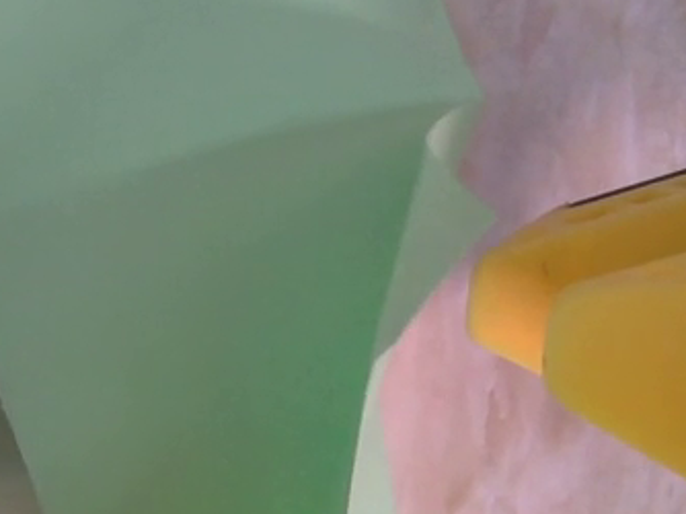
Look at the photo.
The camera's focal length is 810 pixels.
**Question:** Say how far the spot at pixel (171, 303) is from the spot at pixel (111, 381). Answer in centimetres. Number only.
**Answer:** 1.6

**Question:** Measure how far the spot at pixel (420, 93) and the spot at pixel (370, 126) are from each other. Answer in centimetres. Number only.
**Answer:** 2.1

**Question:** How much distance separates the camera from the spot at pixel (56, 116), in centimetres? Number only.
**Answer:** 11.5

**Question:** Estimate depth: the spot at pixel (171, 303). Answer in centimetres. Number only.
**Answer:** 13.0

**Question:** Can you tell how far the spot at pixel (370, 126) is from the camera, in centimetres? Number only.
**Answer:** 17.0

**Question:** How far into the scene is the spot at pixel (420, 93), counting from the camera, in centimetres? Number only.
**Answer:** 18.5

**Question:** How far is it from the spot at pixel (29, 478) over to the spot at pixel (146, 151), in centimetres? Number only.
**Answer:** 5.2

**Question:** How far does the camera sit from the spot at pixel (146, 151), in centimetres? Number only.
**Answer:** 12.7

